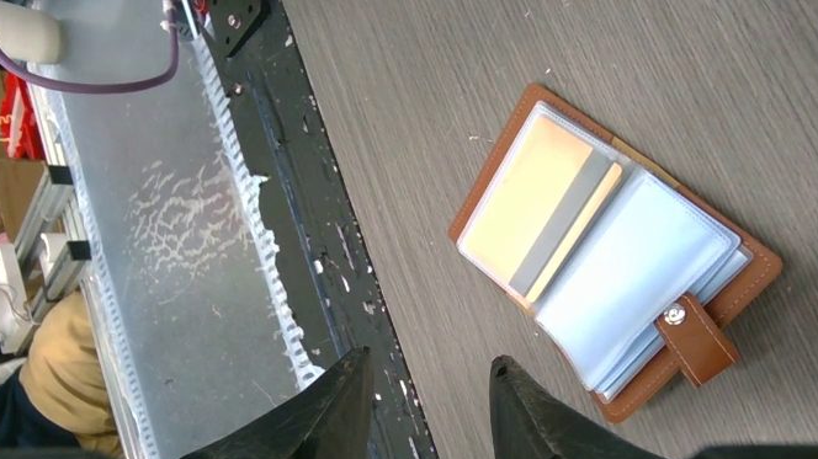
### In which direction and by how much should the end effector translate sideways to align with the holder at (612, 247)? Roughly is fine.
9 centimeters to the right

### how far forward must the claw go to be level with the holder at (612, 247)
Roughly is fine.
10 centimeters

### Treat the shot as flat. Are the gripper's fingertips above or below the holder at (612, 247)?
below

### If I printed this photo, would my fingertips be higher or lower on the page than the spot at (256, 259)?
lower

